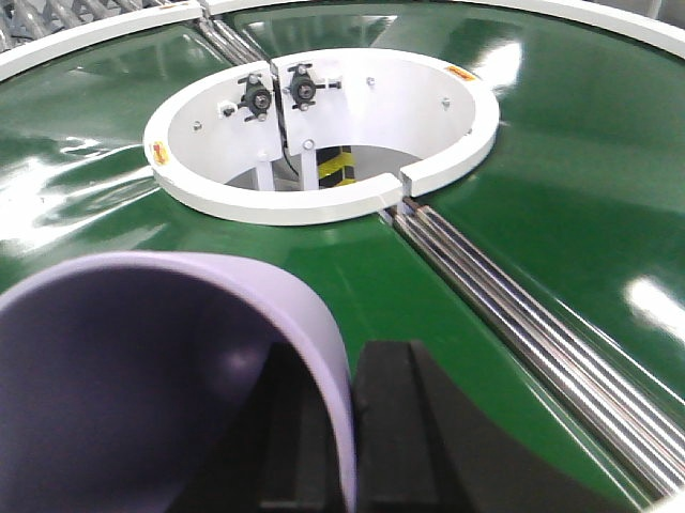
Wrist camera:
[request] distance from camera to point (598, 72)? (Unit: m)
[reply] 1.128 meters or so.
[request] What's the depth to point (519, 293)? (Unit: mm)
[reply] I'd say 652 millimeters.
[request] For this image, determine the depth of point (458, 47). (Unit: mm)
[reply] Estimated at 1270 millimeters.
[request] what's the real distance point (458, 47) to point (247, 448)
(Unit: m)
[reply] Approximately 1.317 meters.
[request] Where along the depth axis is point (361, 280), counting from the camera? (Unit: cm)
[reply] It's about 67.8 centimeters away.
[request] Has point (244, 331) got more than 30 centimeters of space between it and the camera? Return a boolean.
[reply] False
